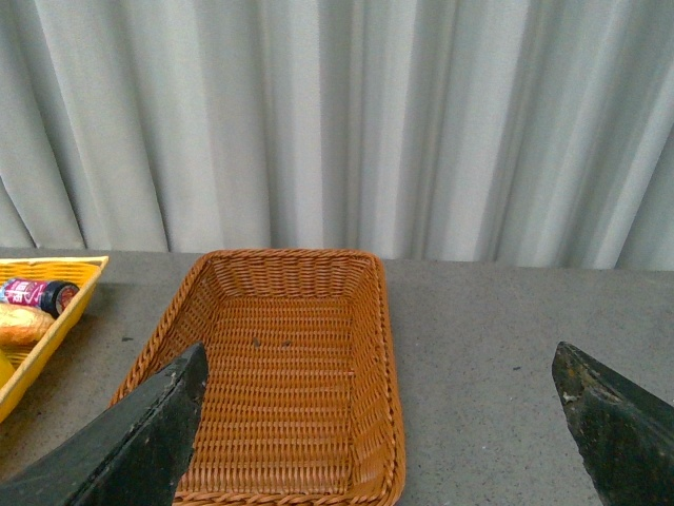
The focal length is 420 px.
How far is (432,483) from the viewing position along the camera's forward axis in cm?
36.1

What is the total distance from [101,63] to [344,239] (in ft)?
1.402

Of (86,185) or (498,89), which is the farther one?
(86,185)

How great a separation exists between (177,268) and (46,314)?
0.640 feet

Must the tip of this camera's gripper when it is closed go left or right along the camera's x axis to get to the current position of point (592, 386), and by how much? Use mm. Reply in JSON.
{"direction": "right", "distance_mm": 43}

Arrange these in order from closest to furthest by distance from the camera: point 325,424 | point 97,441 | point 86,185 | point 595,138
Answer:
point 97,441 → point 325,424 → point 595,138 → point 86,185

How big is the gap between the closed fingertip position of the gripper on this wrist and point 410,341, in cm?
43.4

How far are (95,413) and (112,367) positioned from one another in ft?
0.218

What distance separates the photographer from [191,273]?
1.738 feet

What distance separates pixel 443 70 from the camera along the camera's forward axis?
23.01 inches

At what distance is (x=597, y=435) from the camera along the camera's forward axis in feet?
0.273

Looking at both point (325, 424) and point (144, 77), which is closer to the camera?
point (325, 424)

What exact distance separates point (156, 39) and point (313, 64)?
0.212 metres

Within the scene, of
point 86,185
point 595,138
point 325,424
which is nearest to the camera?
point 325,424

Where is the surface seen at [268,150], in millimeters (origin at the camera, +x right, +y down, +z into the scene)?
(-106, -164, 639)

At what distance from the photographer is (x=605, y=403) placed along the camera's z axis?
3.16 inches

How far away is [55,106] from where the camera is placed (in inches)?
23.45

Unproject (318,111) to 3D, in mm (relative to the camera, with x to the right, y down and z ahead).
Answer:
(-26, -203, 579)

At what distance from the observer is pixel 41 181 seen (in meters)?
0.636

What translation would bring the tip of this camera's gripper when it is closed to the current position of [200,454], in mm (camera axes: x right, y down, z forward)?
(-129, 152, 269)

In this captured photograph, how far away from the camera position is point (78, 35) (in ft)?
1.695

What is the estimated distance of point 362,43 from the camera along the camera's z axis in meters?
0.569

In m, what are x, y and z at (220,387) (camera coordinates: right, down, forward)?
(-0.122, 0.135, 0.436)

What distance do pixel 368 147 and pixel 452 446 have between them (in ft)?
1.399

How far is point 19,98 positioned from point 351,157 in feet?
1.551

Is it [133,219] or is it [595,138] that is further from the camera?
[133,219]

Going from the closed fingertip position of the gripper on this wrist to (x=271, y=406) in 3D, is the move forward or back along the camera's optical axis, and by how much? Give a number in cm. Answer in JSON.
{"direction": "forward", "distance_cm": 31.5}
